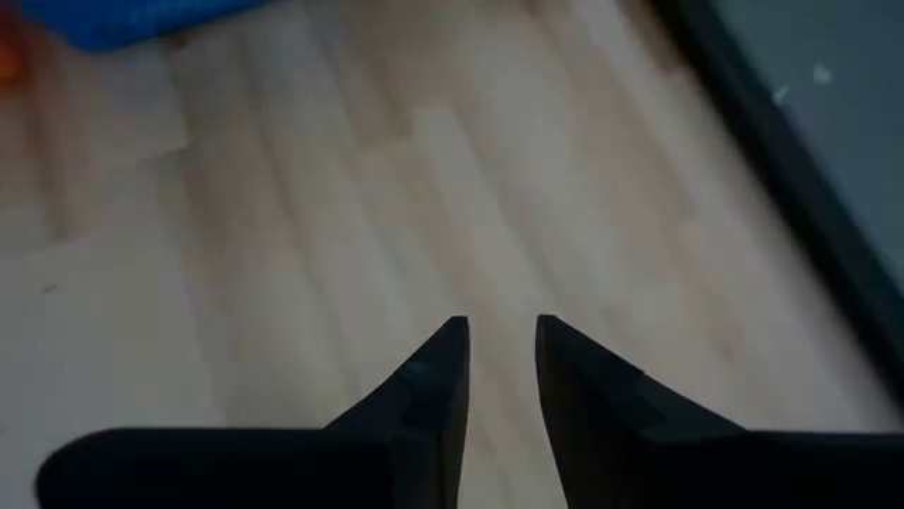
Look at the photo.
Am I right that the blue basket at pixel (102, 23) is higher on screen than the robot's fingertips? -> Yes.
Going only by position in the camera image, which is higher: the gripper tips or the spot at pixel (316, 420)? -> The gripper tips.
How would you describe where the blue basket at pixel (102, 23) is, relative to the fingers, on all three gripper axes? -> 0.161 m left, 0.080 m up, 0.118 m forward.
